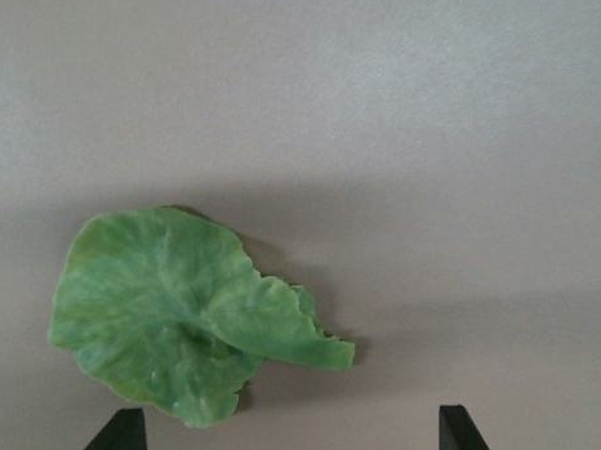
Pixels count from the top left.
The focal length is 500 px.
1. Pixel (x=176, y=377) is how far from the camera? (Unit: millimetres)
The depth of pixel (x=176, y=377) is 258 millimetres.
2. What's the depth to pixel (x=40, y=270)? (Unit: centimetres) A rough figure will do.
The camera is separated from pixel (x=40, y=270) by 26 centimetres.
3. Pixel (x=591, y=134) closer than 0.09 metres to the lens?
no
